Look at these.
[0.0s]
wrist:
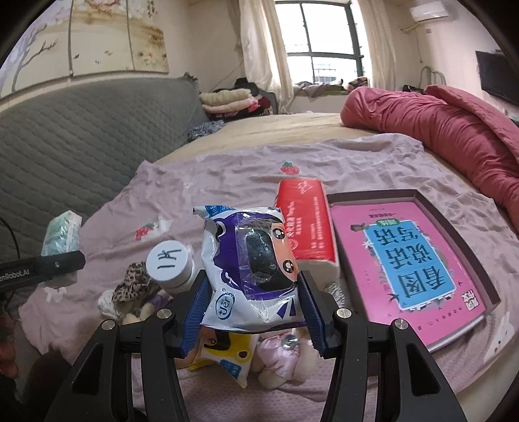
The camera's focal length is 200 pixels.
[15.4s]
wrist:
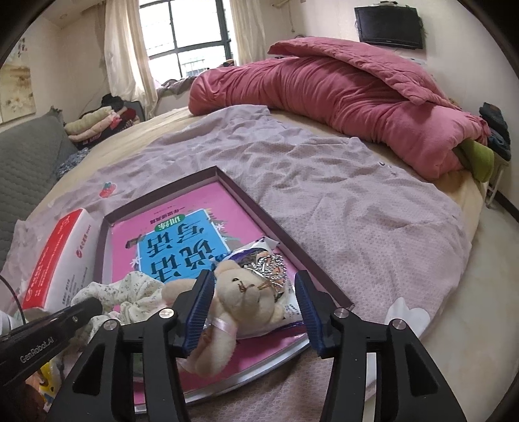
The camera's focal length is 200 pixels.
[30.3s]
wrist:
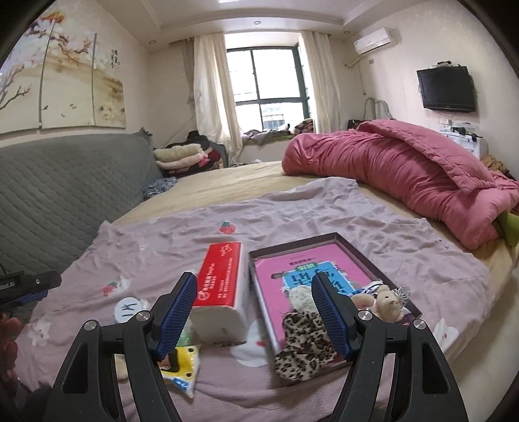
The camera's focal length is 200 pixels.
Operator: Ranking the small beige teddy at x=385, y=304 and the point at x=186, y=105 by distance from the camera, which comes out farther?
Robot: the point at x=186, y=105
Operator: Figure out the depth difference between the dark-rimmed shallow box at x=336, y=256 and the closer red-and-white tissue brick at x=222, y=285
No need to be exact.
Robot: approx. 145 mm
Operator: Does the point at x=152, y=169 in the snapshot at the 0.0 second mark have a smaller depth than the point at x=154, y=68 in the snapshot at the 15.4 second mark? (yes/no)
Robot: yes
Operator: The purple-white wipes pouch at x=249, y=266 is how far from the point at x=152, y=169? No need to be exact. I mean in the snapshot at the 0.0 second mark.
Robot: approx. 794 mm
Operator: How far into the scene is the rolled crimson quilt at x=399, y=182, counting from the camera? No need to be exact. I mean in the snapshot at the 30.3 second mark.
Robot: approx. 596 mm
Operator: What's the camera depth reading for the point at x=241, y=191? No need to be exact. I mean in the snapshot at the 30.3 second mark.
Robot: approx. 1053 mm
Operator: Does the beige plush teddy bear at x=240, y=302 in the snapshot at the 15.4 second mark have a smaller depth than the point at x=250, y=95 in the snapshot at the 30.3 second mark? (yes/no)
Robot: yes
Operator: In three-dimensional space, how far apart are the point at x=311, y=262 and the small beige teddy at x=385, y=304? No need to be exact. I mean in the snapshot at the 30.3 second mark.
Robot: approx. 214 mm
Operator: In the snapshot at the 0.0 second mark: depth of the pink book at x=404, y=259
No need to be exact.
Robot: approx. 230 mm
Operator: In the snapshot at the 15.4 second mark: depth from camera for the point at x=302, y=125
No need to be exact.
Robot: approx. 583 mm
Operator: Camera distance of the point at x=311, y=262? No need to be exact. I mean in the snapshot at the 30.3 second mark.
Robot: approx. 421 mm
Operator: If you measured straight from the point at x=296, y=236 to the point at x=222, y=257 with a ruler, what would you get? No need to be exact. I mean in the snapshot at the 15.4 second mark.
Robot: approx. 86 mm
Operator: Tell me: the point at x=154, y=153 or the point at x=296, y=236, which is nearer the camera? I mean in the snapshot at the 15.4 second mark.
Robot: the point at x=296, y=236
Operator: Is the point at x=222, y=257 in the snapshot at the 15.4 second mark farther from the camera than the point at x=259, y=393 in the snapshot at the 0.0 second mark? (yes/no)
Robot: yes
